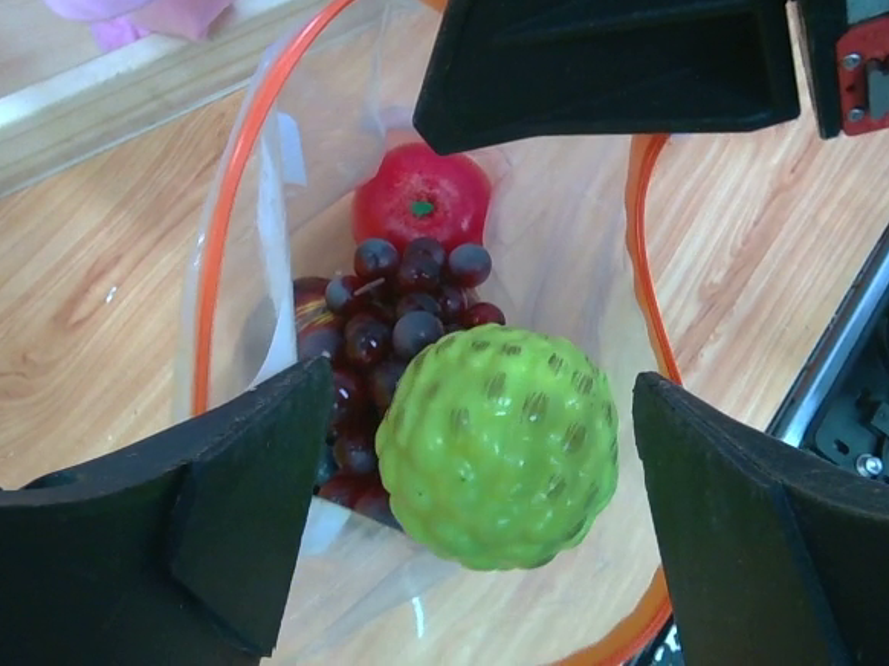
the bumpy green fruit offset from gripper (L/R) - 0.4 cm to the right
